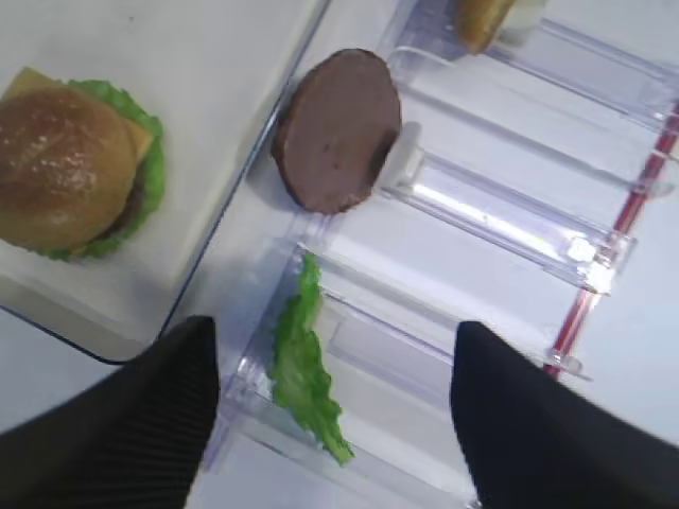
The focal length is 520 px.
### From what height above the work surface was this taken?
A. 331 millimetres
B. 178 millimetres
A.

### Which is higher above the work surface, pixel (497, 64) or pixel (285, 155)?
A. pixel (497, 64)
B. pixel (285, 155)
B.

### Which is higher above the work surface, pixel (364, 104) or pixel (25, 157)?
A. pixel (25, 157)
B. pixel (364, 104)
A.

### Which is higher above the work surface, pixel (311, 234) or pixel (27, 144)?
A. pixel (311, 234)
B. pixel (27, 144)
B.

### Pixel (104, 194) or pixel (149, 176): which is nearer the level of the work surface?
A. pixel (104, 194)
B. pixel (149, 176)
B.

